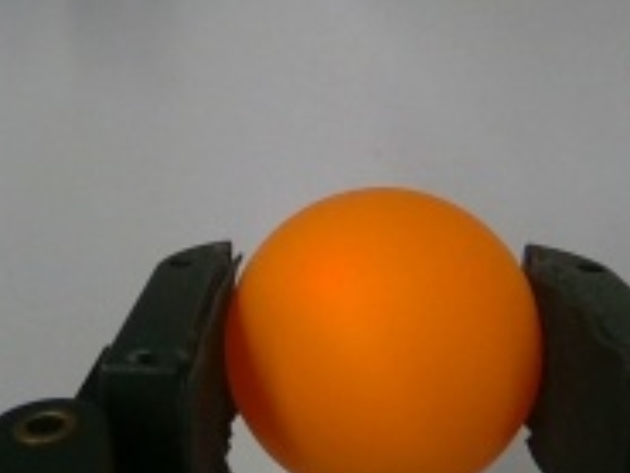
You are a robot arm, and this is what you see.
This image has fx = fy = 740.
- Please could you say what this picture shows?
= A smooth orange ball sits between the two dark jaws of a gripper, against a plain grey background.
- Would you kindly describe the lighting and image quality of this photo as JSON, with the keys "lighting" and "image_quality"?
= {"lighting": "soft and fairly dim", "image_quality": "slightly soft, with little fine detail"}
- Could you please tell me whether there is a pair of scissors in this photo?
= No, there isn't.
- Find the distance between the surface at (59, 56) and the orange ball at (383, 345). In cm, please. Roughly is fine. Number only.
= 23
